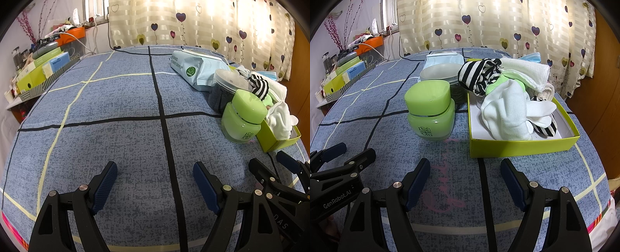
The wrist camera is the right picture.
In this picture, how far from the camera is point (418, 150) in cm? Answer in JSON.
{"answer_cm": 13.2}
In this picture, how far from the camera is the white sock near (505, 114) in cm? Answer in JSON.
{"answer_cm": 10.5}
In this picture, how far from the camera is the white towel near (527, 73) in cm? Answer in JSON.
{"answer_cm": 15.2}
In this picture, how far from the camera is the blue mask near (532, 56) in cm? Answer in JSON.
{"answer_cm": 16.4}
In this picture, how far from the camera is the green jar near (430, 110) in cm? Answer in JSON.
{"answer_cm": 10.9}
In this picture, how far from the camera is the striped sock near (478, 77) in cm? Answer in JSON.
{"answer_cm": 13.5}
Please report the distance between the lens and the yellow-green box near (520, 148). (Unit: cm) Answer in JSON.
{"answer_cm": 11.0}
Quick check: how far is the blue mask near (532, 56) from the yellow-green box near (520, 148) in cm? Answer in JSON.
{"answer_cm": 17.9}
